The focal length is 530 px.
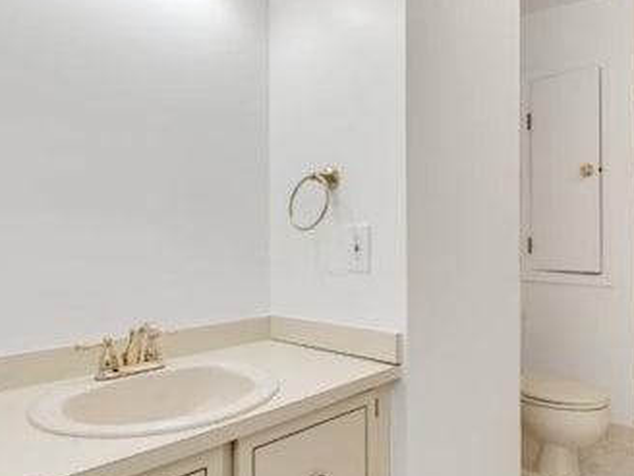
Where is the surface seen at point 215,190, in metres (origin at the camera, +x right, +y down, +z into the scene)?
(-0.29, -0.14, 1.65)

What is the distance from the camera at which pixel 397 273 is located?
4.47 feet

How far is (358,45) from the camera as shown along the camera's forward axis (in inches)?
57.1

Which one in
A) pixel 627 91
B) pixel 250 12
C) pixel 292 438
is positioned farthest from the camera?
pixel 627 91

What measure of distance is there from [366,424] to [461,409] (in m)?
0.36

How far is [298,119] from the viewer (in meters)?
1.65

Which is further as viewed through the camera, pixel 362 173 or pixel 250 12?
pixel 250 12

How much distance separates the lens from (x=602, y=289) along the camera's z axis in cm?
258

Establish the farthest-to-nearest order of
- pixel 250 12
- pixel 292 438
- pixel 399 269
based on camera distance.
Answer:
pixel 250 12 > pixel 399 269 > pixel 292 438

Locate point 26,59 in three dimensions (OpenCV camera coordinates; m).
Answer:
(-0.65, -0.41, 1.32)

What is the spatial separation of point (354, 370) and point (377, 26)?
91cm

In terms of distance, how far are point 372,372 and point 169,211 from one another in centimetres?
73

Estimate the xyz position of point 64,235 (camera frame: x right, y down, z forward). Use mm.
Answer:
(-593, -8, 1372)

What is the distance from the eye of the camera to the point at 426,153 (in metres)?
1.39

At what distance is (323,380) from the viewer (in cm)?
127

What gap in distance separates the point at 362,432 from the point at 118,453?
0.59 m

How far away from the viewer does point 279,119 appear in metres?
1.72

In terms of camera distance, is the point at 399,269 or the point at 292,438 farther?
the point at 399,269

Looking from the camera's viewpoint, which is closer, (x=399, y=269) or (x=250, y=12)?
(x=399, y=269)

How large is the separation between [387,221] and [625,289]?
1802mm

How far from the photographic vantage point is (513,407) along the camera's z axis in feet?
5.66

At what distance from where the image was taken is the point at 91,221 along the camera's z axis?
141cm

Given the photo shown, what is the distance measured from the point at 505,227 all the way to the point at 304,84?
31.3 inches
